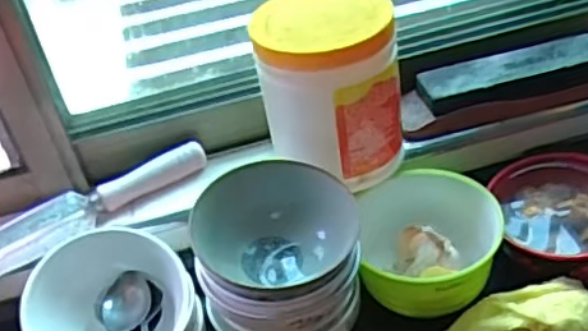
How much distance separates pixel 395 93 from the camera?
544 mm

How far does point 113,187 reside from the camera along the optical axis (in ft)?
1.94

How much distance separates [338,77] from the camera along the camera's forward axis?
51.3 centimetres

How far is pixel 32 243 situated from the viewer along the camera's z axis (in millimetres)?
571

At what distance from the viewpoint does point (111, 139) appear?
0.63 meters

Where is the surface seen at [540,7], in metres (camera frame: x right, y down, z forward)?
(0.235, -0.152, 0.673)

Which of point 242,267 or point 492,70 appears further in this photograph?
point 492,70

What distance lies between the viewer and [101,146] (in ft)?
2.06

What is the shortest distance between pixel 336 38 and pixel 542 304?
0.800 ft

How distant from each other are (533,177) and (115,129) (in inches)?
14.41

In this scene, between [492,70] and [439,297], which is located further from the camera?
[492,70]

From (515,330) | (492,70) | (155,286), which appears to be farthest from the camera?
(492,70)

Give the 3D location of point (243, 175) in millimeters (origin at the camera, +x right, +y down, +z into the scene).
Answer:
(-36, 7, 508)

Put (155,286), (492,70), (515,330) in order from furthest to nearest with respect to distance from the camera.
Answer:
1. (492,70)
2. (155,286)
3. (515,330)

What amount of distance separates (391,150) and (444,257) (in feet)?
0.31

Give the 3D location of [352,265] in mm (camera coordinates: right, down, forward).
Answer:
(40, 68, 486)

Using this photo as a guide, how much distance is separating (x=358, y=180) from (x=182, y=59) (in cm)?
34.4

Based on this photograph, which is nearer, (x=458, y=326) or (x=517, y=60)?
(x=458, y=326)

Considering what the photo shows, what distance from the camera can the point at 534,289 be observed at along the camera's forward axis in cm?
52.6

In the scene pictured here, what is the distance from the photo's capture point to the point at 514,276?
1.844 feet

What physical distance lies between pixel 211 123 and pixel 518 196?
10.92 inches

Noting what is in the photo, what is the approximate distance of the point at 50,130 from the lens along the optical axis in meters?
0.58

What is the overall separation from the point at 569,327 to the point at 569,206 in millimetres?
121
